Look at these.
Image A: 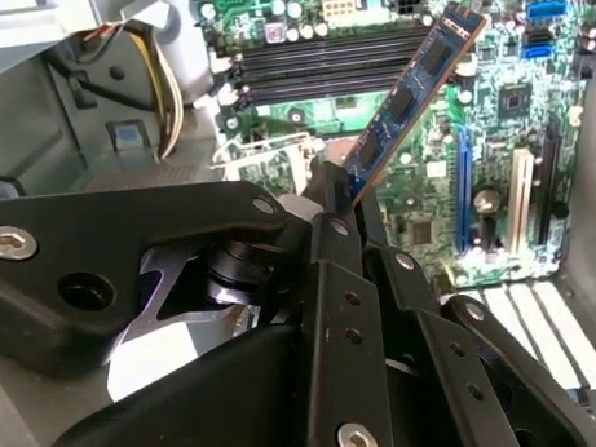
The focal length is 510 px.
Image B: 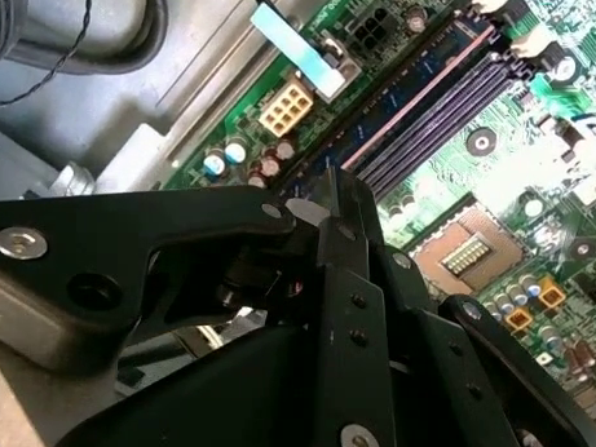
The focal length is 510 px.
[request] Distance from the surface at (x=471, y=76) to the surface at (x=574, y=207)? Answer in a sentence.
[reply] I'd say 3 inches.
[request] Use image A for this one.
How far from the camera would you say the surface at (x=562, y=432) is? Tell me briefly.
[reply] Approximately 3 inches.
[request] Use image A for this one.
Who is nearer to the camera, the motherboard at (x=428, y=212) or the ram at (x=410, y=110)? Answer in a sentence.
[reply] The closer one is the ram.
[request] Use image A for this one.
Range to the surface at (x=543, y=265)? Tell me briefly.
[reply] Depth: 16 inches.
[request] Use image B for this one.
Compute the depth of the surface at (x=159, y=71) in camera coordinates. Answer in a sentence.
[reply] The surface at (x=159, y=71) sits about 8 inches away.
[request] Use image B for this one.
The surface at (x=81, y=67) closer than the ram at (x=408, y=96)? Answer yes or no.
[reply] no
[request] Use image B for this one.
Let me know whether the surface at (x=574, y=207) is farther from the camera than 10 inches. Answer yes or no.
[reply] no
